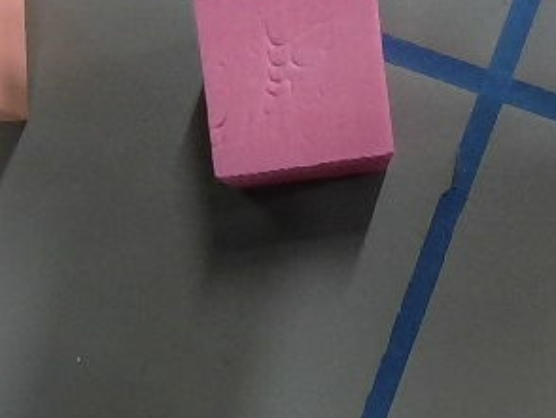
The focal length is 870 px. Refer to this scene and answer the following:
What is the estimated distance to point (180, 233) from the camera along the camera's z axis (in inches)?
13.77

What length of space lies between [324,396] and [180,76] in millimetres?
139

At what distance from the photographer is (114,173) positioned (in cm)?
35.3

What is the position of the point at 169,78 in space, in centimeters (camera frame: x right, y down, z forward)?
(-4.3, -5.1, 35.2)

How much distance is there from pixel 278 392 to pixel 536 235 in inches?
4.66

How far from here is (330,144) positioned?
0.289 m

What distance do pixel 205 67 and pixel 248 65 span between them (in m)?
0.014

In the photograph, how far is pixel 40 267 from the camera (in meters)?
0.354

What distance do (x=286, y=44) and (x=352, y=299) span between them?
106 mm

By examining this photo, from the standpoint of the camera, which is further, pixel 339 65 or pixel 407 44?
pixel 407 44

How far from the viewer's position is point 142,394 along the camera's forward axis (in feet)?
1.144

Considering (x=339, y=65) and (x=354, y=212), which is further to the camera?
(x=354, y=212)

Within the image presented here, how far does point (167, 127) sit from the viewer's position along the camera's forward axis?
13.85 inches

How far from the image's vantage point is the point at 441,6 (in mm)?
343

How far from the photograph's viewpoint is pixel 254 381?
0.345 metres

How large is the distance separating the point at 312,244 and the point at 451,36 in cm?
9.7

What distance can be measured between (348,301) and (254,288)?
3.8 centimetres

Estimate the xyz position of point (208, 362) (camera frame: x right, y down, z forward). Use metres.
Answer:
(-0.028, 0.061, 0.347)

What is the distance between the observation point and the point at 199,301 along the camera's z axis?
0.348 m

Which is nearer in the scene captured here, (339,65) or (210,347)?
(339,65)

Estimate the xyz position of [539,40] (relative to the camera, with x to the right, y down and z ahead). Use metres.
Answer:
(0.101, -0.065, 0.339)
